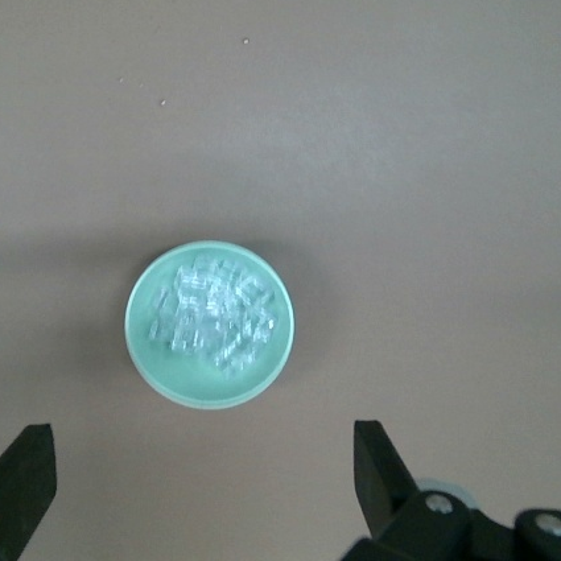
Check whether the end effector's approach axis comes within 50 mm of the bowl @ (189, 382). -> No.
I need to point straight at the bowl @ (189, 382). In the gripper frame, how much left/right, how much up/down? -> Left by 28 mm; down by 86 mm.
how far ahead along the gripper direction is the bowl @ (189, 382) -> 261 mm.
